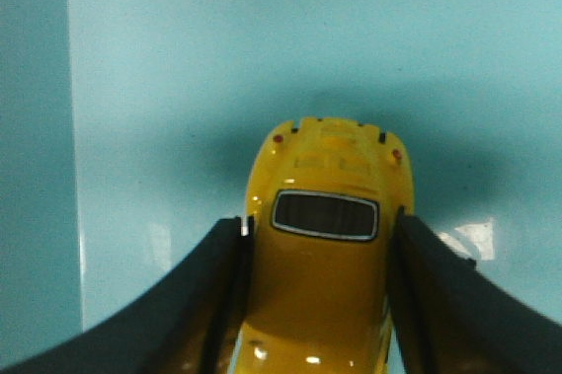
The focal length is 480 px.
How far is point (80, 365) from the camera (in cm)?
6.1
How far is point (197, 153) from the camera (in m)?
0.174
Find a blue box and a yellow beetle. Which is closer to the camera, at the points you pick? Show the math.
Blue box: pixel (296, 32), depth ≈ 16.9 cm
Yellow beetle: pixel (325, 258), depth ≈ 11.1 cm
Comparison: 11.1 < 16.9
Answer: yellow beetle
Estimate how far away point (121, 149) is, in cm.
17.6
